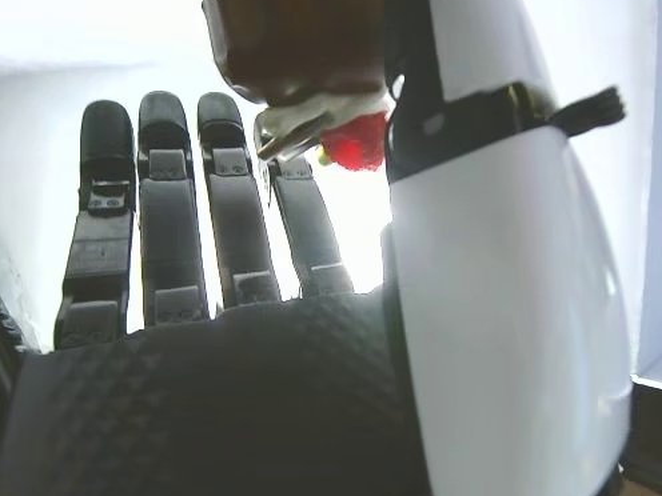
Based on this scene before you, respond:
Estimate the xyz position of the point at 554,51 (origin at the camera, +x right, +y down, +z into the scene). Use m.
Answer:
(0.083, -0.073, 0.156)

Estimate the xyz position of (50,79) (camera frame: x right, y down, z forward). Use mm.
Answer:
(-171, -103, 261)

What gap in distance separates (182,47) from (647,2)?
0.754ft

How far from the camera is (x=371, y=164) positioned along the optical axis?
0.120m

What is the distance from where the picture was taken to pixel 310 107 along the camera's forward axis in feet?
0.359

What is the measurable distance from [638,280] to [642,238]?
18 mm

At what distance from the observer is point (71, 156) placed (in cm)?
27.4

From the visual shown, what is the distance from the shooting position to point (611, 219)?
0.524 ft

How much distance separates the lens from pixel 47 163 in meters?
0.271

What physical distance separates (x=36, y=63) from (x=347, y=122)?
0.222 m

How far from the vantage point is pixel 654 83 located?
0.444 feet

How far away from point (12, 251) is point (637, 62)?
1.131 feet

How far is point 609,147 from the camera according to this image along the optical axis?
152mm

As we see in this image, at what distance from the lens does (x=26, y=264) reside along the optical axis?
0.914 feet

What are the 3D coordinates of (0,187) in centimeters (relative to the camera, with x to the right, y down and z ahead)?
(-20.8, -3.9, 26.8)

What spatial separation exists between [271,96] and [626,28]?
0.395 ft

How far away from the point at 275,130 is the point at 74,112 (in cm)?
22.0

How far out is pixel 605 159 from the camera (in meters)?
0.155
